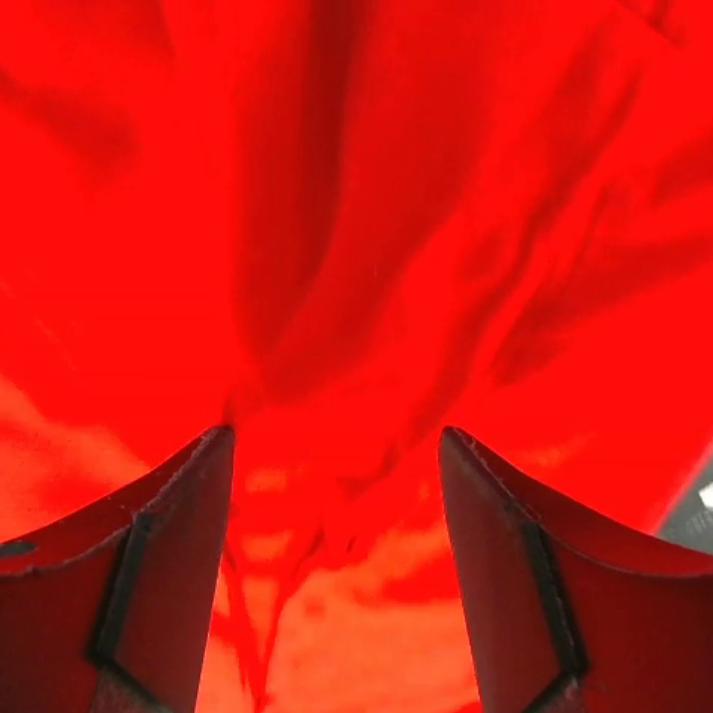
What's the forward offset of the red cloth near column 343, row 230 from the fingertips along the tool axis (m)? Answer in JSON.
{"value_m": 0.032}
